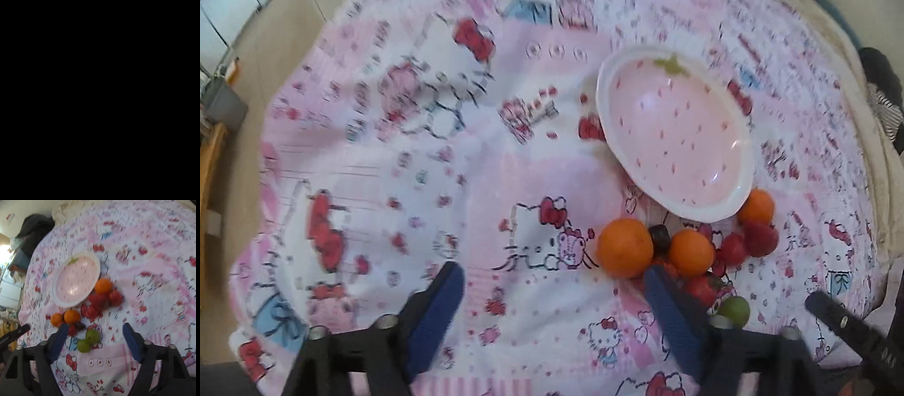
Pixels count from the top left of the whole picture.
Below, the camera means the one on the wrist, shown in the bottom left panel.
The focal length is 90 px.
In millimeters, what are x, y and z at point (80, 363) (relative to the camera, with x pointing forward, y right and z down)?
(180, -42, 158)

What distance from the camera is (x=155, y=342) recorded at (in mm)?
132

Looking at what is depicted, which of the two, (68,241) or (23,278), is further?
(23,278)

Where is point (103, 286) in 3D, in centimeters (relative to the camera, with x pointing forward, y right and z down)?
(20.3, 1.2, -2.5)

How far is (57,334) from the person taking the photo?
8.3 cm

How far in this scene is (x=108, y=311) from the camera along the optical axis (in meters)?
0.209

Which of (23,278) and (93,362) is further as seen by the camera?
(23,278)

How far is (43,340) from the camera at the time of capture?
0.287m

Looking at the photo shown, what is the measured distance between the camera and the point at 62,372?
186 millimetres

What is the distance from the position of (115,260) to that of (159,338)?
21.9cm

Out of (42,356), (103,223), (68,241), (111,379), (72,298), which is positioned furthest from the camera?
(68,241)

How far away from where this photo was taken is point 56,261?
1.225 feet

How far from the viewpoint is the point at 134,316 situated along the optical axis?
0.167m

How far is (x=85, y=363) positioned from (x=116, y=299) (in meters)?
0.164

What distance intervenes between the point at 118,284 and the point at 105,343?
13.5cm

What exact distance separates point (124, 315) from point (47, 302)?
0.301 m

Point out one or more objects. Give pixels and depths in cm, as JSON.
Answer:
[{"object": "printed bedsheet", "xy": [159, 263], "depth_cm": 16.9}]

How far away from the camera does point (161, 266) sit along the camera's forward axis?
0.165m
